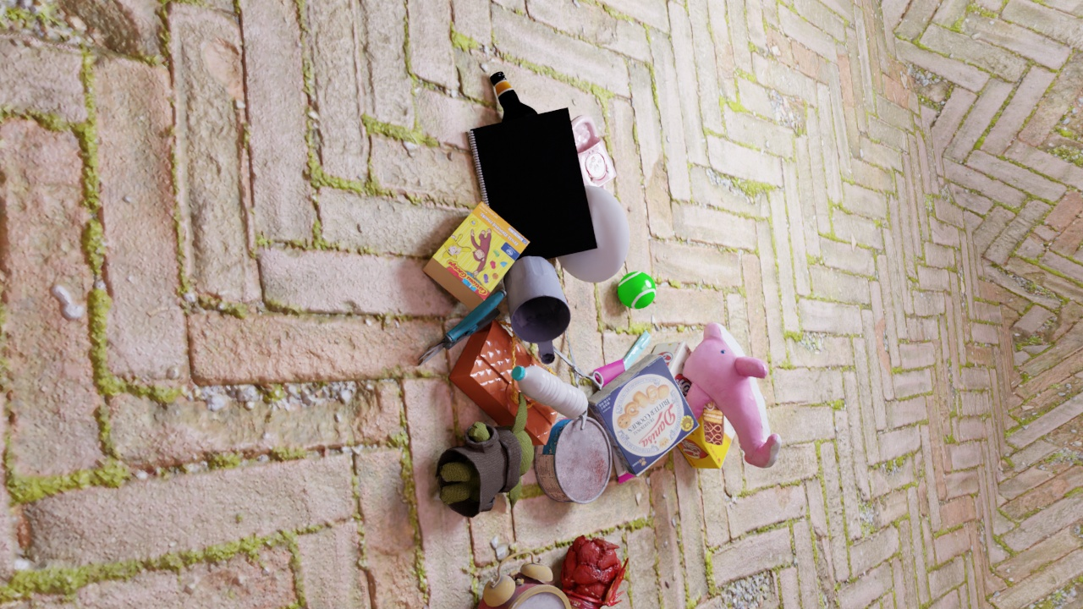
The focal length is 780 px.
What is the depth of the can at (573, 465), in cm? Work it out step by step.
Endpoints: (585, 415), (585, 504)
Physical span ≈ 13.5 cm
Span in pixels = 504 - 415 = 89 px
Distance from the camera = focal length * physical span / span in pixels = 780 * 13.5 / 89 = 118.3 cm
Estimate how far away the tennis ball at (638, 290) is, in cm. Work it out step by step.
Endpoints: (616, 290), (656, 290)
Physical span ≈ 6.8 cm
Span in pixels = 656 - 616 = 40 px
Distance from the camera = focal length * physical span / span in pixels = 780 * 6.8 / 40 = 132.6 cm
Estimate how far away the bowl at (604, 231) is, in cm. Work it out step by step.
Endpoints: (610, 192), (577, 279)
Physical span ≈ 14.0 cm
Span in pixels = sqrt((610 - 577)^2 + (279 - 192)^2) = 93 px
Distance from the camera = focal length * physical span / span in pixels = 780 * 14.0 / 93 = 117.4 cm
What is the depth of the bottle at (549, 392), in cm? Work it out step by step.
Endpoints: (512, 369), (586, 412)
Physical span ≈ 11.8 cm
Span in pixels = sqrt((586 - 512)^2 + (412 - 369)^2) = 86 px
Distance from the camera = focal length * physical span / span in pixels = 780 * 11.8 / 86 = 107.0 cm
